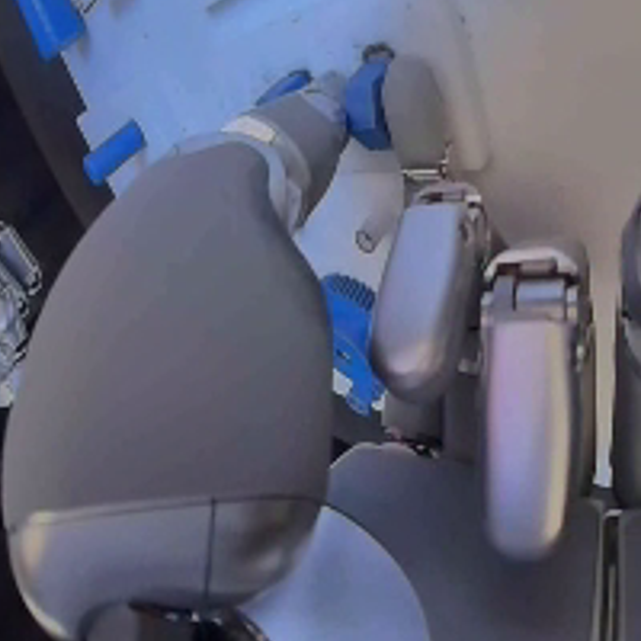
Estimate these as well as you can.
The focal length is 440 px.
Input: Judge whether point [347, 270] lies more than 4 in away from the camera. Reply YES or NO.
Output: YES
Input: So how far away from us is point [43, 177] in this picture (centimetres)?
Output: Around 101.5 cm
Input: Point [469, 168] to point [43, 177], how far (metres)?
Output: Around 1.218 m
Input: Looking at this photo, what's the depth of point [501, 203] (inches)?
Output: Around 5.2 in
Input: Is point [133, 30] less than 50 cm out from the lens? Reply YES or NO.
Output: YES
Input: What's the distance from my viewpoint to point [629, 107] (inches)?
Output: Around 3.4 in
